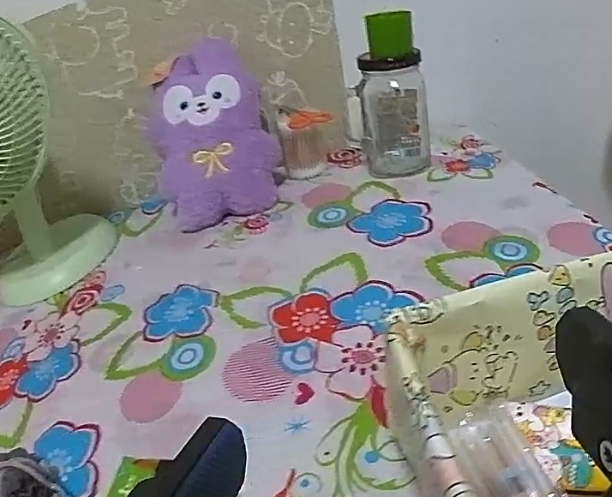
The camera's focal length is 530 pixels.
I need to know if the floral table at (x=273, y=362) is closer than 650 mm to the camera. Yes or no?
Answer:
yes
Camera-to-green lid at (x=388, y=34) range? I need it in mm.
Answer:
529 mm or so.
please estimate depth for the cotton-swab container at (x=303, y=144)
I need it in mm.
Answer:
The camera is 625 mm from the cotton-swab container at (x=303, y=144).
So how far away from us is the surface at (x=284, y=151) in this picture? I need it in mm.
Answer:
631 mm or so.
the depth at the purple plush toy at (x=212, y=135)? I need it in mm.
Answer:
Close to 565 mm.
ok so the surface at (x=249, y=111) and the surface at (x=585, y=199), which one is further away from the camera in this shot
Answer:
It would be the surface at (x=585, y=199).
